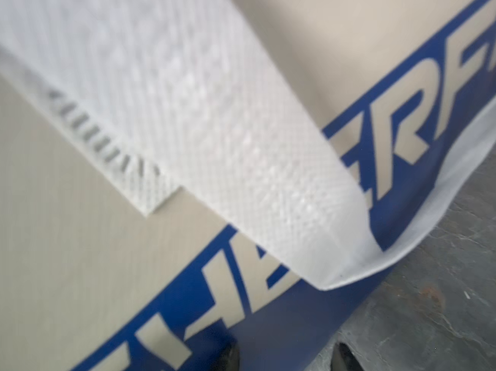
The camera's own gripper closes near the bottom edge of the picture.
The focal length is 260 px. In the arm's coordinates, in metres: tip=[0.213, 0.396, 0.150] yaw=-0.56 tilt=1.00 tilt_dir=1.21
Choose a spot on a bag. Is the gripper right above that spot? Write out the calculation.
Bag: at (93, 303)
Where the gripper would land: (335, 359)
Error right in the picture: about -0.029 m
Error up in the picture: about 0.009 m
Picture right, in the arm's axes = (cos(yaw), sin(yaw)) = (cos(-0.56), sin(-0.56)) = (0.847, -0.531)
Picture up, in the arm's axes = (-sin(yaw), cos(yaw)) = (0.531, 0.847)
Move = error right * picture right + error up * picture up = -0.029 * (0.847, -0.531) + 0.009 * (0.531, 0.847) = (-0.020, 0.023) m
Goal = tip + move = (0.213, 0.396) + (-0.020, 0.023) = (0.193, 0.419) m
Length of the move = sqrt((-0.020)^2 + 0.023^2) = 0.030 m
Lined up (within 0.02 m)? 0.030 >= 0.02, so no
